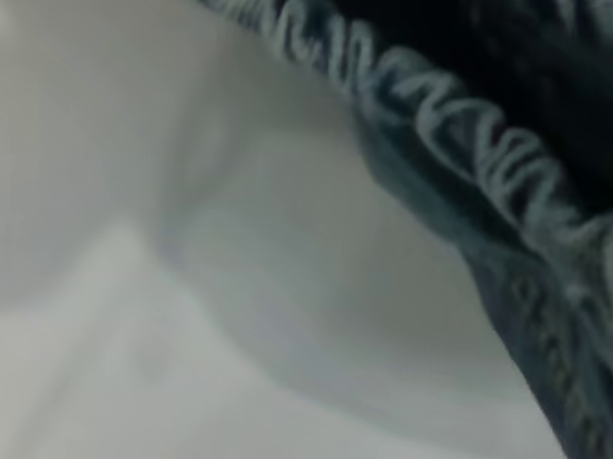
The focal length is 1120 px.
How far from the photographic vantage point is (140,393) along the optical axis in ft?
0.913

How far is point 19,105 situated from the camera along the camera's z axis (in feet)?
0.797

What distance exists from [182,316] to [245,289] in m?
0.017

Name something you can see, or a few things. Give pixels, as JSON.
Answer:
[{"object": "gathered waistband", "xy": [536, 188]}]

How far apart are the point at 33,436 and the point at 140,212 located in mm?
58

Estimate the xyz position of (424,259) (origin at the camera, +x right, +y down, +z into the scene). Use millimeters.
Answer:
(33, 8, 308)

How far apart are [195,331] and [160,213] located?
3.3cm

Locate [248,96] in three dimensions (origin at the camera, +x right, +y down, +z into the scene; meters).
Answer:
(-0.013, -0.031, 0.268)

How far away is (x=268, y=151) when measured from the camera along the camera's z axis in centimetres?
27.5

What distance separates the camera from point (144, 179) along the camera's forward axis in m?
0.261

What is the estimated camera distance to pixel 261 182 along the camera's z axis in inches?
10.88

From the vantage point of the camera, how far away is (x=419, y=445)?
1.078ft

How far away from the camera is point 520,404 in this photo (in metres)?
0.344

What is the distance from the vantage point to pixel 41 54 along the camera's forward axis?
24.2 cm

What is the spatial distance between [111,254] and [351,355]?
0.077m
